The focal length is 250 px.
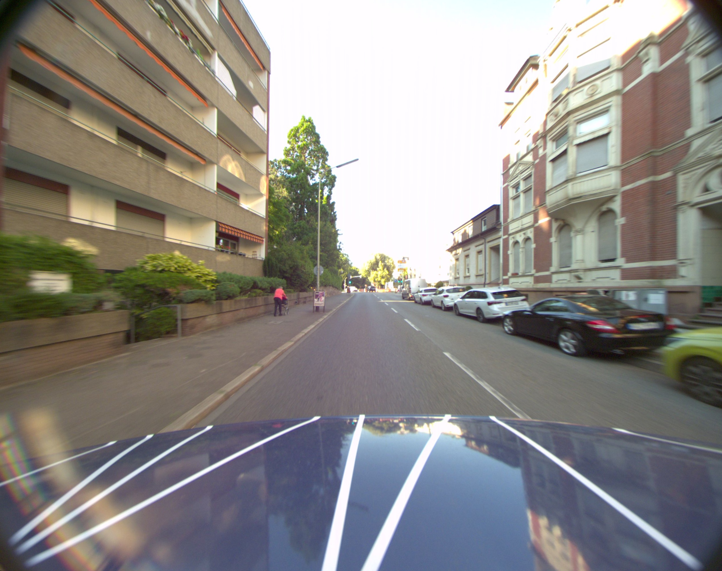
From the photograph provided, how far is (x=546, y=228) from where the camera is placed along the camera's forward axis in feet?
45.1

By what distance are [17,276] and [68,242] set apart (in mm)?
4281

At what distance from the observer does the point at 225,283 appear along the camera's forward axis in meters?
9.53

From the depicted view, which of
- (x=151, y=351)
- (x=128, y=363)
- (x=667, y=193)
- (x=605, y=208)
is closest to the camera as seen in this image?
(x=128, y=363)

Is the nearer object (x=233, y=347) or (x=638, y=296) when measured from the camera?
(x=233, y=347)

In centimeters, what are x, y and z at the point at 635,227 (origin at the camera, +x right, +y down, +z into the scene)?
(990, -219, 919)

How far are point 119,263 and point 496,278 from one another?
2250 cm

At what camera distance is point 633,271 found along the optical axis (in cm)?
927

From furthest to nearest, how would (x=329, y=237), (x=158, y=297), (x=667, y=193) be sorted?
(x=329, y=237)
(x=667, y=193)
(x=158, y=297)

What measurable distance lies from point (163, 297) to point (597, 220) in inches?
649

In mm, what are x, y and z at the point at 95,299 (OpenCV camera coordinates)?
(-5306, 215, 5042)

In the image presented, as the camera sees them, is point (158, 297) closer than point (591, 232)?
Yes

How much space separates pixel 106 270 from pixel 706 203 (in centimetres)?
1817

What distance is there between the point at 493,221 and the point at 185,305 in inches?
844

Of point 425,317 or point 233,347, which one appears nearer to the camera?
point 233,347

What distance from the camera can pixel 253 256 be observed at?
16.6 metres

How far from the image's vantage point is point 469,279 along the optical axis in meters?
24.6

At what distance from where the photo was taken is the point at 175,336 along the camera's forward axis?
277 inches

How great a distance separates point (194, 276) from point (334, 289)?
31.2 meters

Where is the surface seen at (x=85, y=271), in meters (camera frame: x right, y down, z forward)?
(-5.48, -0.34, 5.01)

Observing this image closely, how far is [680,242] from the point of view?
805 cm

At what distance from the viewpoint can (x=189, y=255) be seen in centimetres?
1083

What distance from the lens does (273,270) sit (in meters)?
16.0
